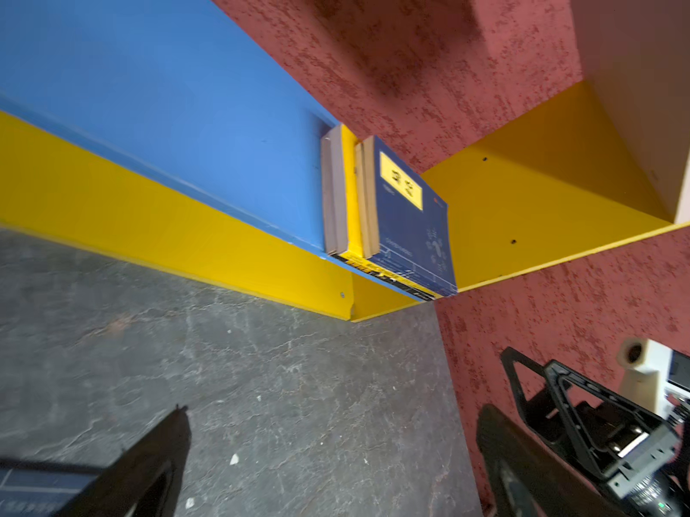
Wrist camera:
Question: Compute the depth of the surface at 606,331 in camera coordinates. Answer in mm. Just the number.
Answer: 639

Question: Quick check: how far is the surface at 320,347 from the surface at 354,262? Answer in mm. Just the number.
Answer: 191

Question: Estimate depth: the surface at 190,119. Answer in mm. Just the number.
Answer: 209

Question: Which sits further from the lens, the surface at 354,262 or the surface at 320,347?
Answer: surface at 320,347

